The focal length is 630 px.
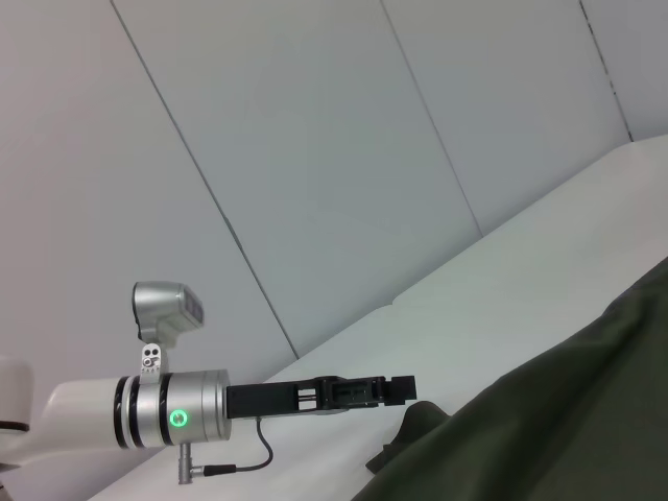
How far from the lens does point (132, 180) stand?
2.776ft

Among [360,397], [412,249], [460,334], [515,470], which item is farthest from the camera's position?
[412,249]

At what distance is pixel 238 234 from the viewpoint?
35.85 inches

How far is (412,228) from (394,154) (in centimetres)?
12.3

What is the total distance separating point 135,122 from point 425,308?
1.519 feet

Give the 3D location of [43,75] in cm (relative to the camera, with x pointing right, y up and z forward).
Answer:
(-37.0, 22.3, 79.8)

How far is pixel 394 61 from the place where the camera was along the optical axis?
101.1cm

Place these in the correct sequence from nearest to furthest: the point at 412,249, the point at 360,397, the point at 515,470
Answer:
the point at 515,470 → the point at 360,397 → the point at 412,249

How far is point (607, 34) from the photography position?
114.1cm

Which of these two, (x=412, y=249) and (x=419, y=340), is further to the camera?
(x=412, y=249)

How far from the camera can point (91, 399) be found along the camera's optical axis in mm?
468

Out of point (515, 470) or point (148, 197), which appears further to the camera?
point (148, 197)

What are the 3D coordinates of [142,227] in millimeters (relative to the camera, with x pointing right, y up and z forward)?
(-265, 36, 852)

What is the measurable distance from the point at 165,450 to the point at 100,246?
11.06 inches

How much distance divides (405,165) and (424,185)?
4.8 centimetres

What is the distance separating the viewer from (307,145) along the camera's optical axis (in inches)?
37.56

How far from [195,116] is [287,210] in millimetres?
185

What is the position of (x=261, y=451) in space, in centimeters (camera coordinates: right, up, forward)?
(-8.5, -21.4, 68.8)

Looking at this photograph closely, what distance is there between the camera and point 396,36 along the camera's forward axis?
39.72 inches

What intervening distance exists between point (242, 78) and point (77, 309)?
15.27 inches

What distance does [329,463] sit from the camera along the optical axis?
58.9 cm

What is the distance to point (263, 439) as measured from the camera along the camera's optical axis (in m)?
0.71

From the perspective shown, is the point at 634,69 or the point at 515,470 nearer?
the point at 515,470
